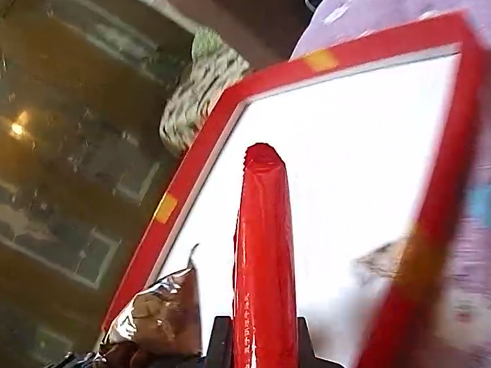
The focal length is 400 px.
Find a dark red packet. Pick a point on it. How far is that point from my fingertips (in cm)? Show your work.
Where the fingertips would meet: at (259, 335), depth ≈ 12.9 cm
Dark red packet: at (265, 277), depth ≈ 9.9 cm
Forward = object depth − fingertip depth = 9.9 − 12.9 = -3.0 cm
Right of the fingertips ≈ 0.1 cm
Down from the fingertips ≈ -2.3 cm
Straight-line distance = √(forward² + right² + down²) = √((-3.0)² + 0.1² + (-2.3)²) = 3.8 cm
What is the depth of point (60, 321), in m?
2.836
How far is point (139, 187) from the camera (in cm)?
306.3
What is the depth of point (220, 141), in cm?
37.6
